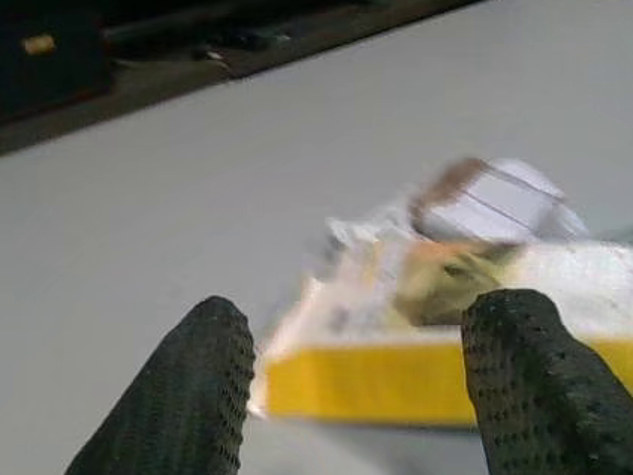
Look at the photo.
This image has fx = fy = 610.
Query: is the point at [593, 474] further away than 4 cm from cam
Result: yep
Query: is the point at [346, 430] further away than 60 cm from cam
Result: nope
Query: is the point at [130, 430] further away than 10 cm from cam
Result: nope
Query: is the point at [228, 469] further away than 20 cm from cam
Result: nope
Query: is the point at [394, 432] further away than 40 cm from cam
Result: nope
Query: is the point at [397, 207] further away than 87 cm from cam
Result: nope
